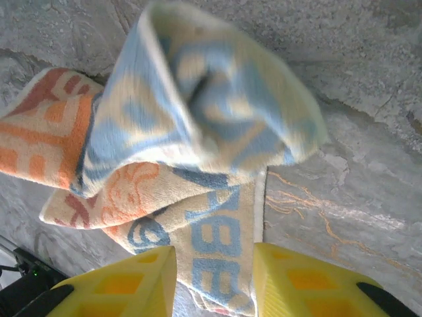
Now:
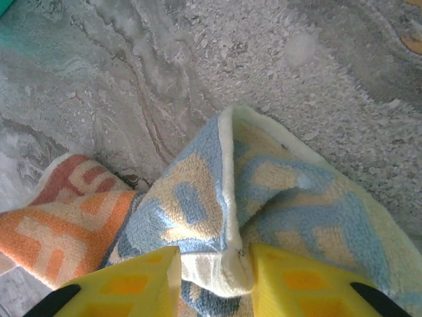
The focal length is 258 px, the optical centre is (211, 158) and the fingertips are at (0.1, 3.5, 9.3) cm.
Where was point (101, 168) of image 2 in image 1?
[77, 77]
